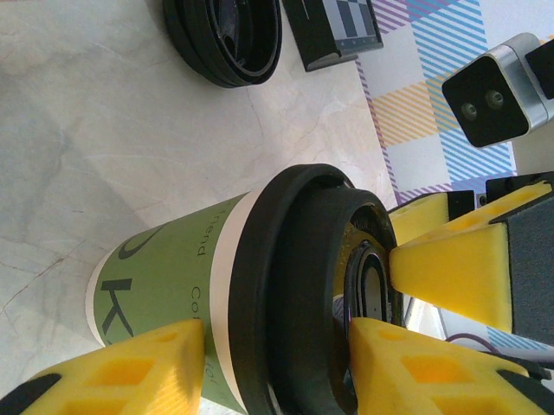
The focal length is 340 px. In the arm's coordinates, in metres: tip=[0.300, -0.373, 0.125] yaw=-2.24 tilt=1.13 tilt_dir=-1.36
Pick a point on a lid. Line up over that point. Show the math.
Lid: pixel (286, 286)
Where the gripper would land: (275, 337)
Error right in the image ≈ -0.006 m (measured parallel to the ground, though from here the point appears right of the landing spot)
Error up in the image ≈ 0.013 m
Image right, in the arm's axes = (cos(yaw), sin(yaw)) = (cos(-2.24), sin(-2.24)) = (-0.620, -0.784)
Image up, in the arm's axes = (-sin(yaw), cos(yaw)) = (0.784, -0.620)
Move = error right * image right + error up * image up = -0.006 * (-0.620, -0.784) + 0.013 * (0.784, -0.620) = (0.014, -0.003) m
New position = tip + move = (0.300, -0.373) + (0.014, -0.003) = (0.314, -0.376) m
Length of the move = sqrt(0.014^2 + (-0.003)^2) = 0.014 m
Lined up already (within 0.02 m)? 0.014 < 0.02, so yes
